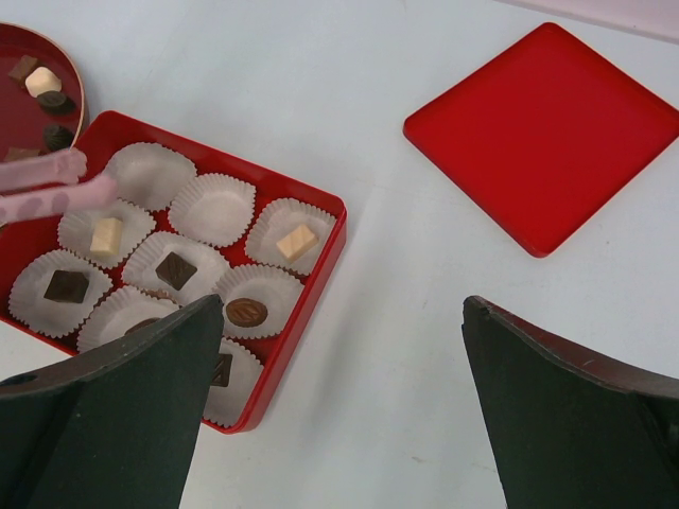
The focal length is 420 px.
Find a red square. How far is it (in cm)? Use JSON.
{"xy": [547, 129], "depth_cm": 43.7}
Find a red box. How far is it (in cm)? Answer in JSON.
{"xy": [24, 241], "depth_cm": 34.7}
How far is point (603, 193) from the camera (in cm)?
40.9
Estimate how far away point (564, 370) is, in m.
0.08
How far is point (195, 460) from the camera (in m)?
0.33
